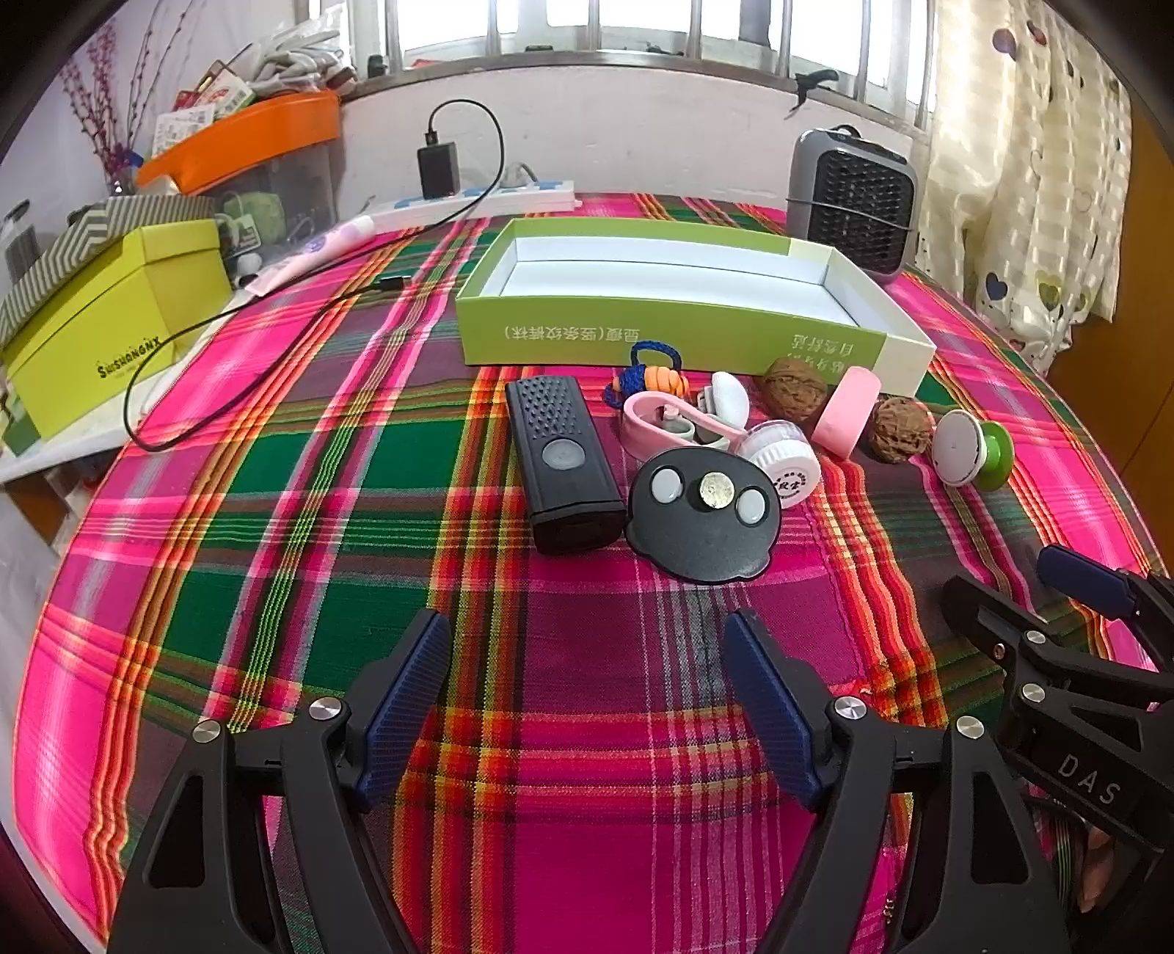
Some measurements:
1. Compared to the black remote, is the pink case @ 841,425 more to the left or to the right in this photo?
Right.
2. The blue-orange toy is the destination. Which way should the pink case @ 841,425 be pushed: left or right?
Left.
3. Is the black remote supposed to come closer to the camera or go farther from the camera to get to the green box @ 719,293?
Farther.
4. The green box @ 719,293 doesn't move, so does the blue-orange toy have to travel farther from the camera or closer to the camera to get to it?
Farther.
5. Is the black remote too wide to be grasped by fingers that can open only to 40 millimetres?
Nope.
